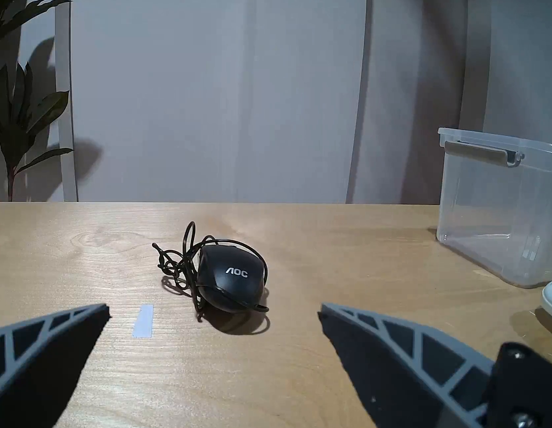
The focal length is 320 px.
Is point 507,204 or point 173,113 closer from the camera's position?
point 507,204

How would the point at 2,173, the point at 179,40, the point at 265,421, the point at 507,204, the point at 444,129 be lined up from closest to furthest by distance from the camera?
the point at 265,421 < the point at 507,204 < the point at 444,129 < the point at 2,173 < the point at 179,40

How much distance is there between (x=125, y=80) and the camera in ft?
4.364

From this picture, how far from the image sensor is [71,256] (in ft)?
1.059

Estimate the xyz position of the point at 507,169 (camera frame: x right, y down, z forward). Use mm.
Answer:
(262, -50, 361)

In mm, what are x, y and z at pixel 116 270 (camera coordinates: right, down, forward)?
(-161, 59, 307)

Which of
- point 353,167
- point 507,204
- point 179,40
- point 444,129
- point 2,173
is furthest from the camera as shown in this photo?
point 353,167

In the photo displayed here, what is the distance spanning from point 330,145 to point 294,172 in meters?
0.204

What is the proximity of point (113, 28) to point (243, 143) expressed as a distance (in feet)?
2.544

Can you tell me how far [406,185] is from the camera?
1923mm

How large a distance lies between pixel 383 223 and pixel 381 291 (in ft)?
0.804

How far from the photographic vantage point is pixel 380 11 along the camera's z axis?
160.8cm

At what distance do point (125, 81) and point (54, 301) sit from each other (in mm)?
1366

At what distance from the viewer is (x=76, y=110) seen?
4.265 ft

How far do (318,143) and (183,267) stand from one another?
129.2cm

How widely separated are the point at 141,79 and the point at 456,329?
1.488 m

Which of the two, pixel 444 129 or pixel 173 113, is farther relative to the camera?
pixel 173 113

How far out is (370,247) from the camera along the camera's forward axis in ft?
1.448

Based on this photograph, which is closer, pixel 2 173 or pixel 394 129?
pixel 2 173

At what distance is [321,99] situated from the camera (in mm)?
1435

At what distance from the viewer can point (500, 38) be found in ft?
5.376

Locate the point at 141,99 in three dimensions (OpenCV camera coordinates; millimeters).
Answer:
(-596, -527, 1372)

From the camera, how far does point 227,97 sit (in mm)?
1477
